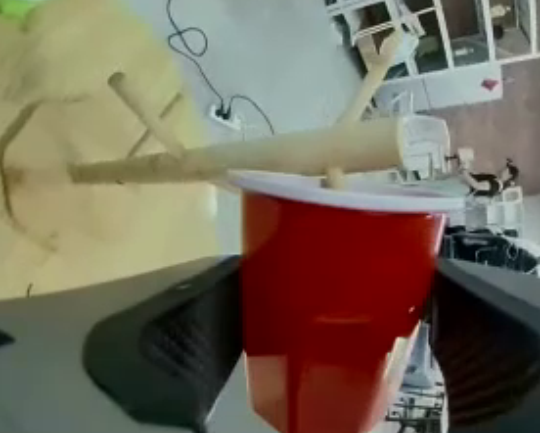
Euclidean the surface at x=353, y=69–the surface at x=417, y=57:
78 centimeters.
depth at the surface at x=353, y=69:
280 centimeters.
the surface at x=366, y=28 camera depth:
247 centimeters.
the surface at x=431, y=36 distance from viewpoint:
237 centimeters.
distance from camera to the surface at x=153, y=95:
38 centimeters.
the surface at x=417, y=93 depth from viewpoint:
284 centimeters.
